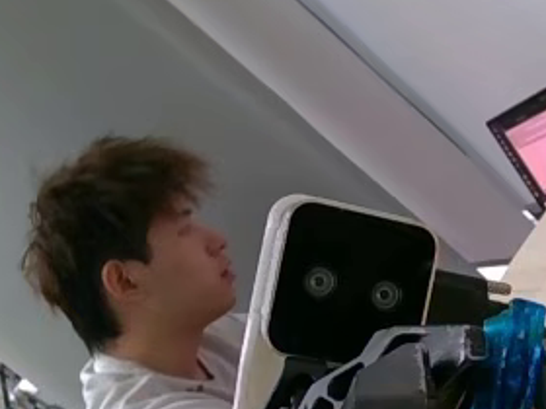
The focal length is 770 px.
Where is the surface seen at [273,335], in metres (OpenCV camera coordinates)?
(0.000, 0.035, 0.207)

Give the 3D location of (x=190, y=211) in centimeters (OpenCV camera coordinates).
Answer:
(-9.2, 1.0, 92.2)

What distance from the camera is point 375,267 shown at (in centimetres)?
21.0

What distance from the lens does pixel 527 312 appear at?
97 mm

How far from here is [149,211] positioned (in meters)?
0.911

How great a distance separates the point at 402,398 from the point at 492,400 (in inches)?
0.96

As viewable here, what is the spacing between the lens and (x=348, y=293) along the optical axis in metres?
0.209

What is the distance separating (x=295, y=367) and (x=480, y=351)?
0.366ft

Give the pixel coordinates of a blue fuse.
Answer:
[507, 376]

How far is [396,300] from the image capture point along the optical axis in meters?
0.209

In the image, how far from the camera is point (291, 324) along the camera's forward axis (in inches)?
8.16

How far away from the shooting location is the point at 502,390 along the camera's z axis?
0.094m

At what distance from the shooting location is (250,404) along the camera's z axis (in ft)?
0.665

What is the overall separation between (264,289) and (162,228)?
0.709 m
